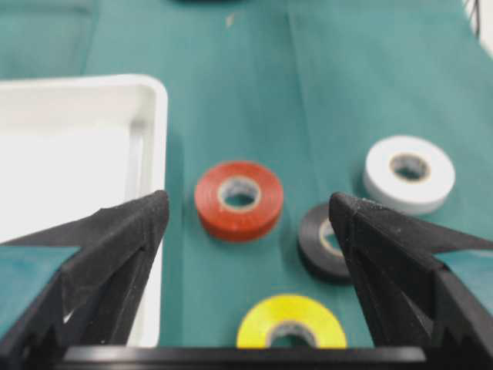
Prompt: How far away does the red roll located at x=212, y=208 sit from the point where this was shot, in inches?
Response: Approximately 15.9 inches

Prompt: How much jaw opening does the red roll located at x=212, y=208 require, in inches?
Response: Approximately 2.9 inches

